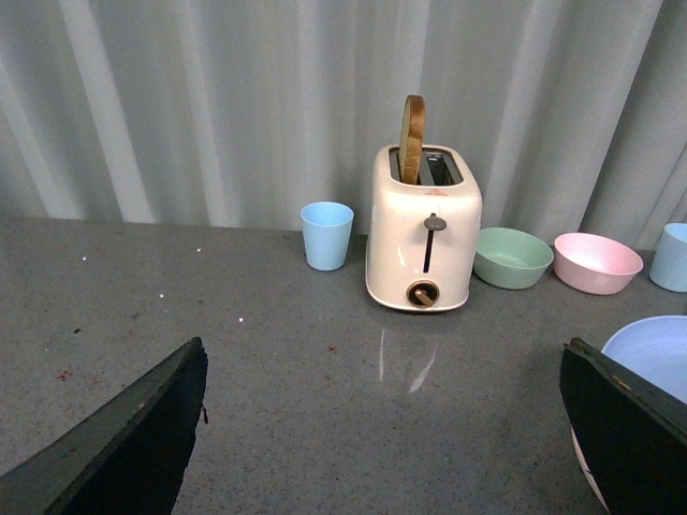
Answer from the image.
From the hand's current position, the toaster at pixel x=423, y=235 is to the right.
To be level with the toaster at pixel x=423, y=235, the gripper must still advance 14.3 inches.
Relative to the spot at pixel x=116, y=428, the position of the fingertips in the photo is higher.
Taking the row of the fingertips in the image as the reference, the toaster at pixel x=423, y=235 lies above it.
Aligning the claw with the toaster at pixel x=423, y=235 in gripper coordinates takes 3.3 inches to the right and 5.8 inches down.
